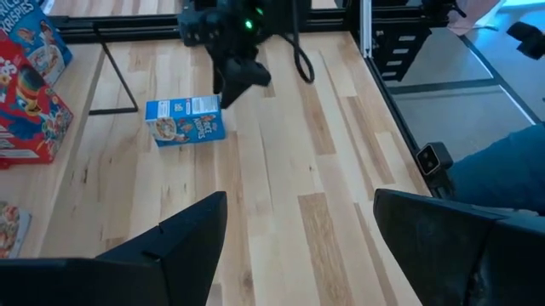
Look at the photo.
In this picture, the blue cereal box at (184, 121) is left of the gripper or right?

left

In this picture, the red box at (37, 116) is left of the gripper or right?

left

Compute the distance along the gripper's forward axis from the finger tips to the blue cereal box at (184, 121). Report lengths in cm.

35.0

What is the depth gap between the gripper fingertips and the red box at (37, 116), along the approach direction only, in cm?

18.0

